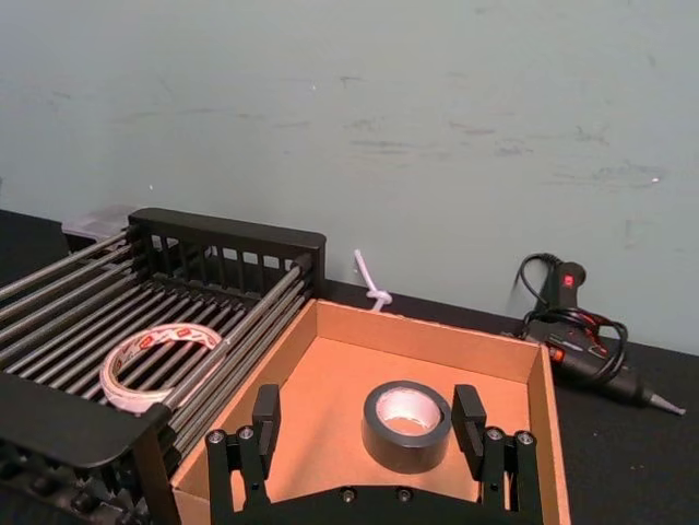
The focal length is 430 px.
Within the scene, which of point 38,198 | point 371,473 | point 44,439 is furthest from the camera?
point 38,198

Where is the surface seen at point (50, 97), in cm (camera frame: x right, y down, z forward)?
(-39.7, -22.5, 56.1)

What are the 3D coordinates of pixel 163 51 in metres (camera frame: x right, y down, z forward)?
(-0.209, -0.239, 0.471)

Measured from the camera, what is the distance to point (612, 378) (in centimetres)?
32.4

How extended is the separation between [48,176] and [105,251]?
24.3 centimetres

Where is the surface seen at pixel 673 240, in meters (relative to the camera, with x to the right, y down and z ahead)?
(0.280, -0.025, 0.371)

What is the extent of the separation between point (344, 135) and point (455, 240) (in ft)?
0.509

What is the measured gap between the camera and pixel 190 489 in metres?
0.238

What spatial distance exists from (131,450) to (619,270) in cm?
41.1

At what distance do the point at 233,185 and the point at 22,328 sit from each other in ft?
0.840

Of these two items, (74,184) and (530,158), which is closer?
(530,158)

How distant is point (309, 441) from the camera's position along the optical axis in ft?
0.974

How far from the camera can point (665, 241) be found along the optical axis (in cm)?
37.3

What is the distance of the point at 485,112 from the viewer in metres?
0.380

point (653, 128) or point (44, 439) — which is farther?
point (653, 128)

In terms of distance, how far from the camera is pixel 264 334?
33.2 centimetres

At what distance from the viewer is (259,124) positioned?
1.523ft

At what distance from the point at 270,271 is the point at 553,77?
32.8 centimetres

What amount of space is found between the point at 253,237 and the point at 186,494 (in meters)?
0.226

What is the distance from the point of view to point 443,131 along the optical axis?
0.399 m

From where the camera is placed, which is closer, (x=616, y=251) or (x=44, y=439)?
(x=44, y=439)

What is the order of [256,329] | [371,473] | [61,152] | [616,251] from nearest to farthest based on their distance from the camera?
[371,473] → [256,329] → [616,251] → [61,152]

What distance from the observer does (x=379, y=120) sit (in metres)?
0.416
